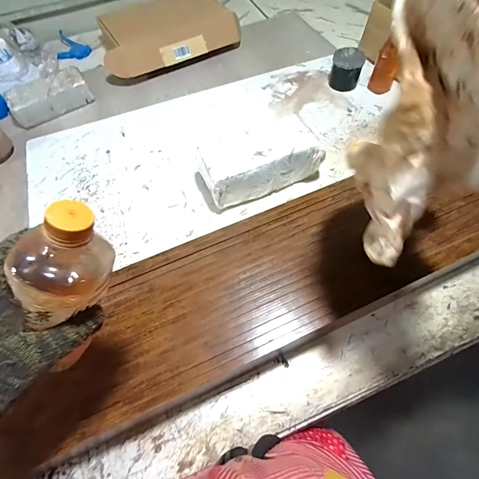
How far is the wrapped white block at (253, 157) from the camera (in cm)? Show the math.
Edges: (203, 179), (314, 135)
Real span ≈ 24.8 cm
Span in pixels = √((314 − 203)² + (179 − 135)²) = 119 px
Focal length ≈ 300 px
Distance from the camera = focal length × real span / span in pixels = 300 × 24.8 / 119 = 62.5 cm
